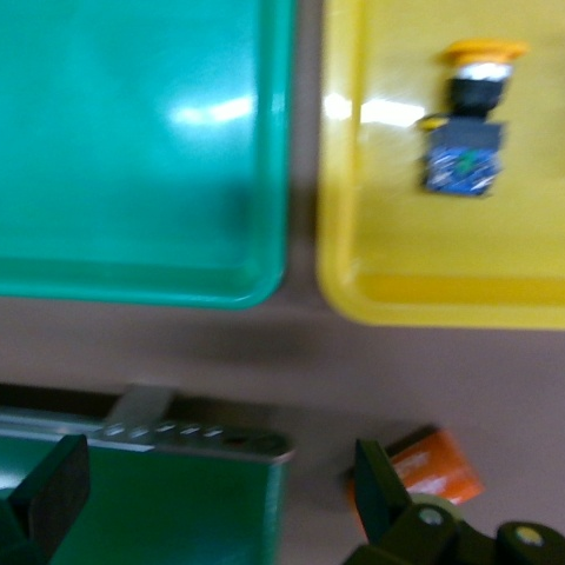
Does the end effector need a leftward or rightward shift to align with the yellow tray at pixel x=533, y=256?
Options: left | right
right
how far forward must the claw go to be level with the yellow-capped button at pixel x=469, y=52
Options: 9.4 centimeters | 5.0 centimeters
9.4 centimeters
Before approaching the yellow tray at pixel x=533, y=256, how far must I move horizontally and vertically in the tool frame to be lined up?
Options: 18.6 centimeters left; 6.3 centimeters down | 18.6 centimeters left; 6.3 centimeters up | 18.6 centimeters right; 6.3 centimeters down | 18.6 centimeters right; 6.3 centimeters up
18.6 centimeters right; 6.3 centimeters up
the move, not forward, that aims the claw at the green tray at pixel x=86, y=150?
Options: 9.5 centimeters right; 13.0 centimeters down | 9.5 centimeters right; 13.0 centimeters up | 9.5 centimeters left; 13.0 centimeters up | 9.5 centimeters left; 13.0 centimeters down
9.5 centimeters left; 13.0 centimeters up
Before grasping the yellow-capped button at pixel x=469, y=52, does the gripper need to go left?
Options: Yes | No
No
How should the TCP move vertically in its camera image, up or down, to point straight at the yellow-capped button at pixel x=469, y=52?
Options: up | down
up
